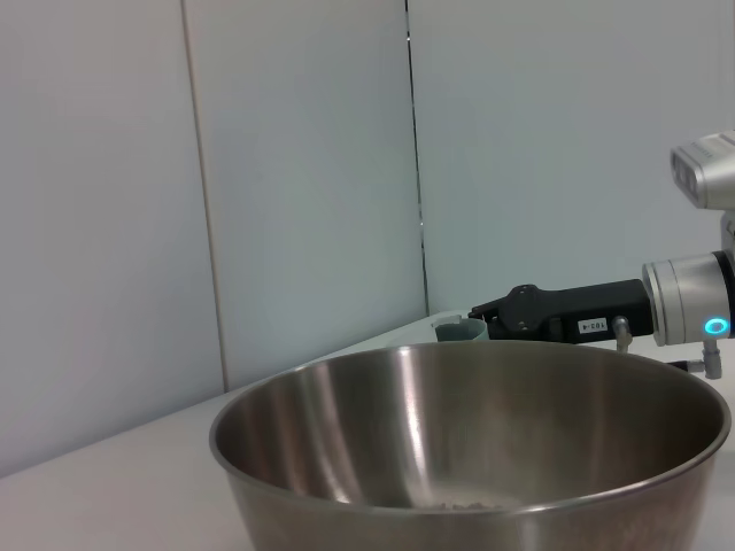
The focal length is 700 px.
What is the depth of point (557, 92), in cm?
85.8
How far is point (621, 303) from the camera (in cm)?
48.9
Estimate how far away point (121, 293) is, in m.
0.587
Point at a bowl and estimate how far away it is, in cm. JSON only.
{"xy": [459, 449], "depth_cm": 38.5}
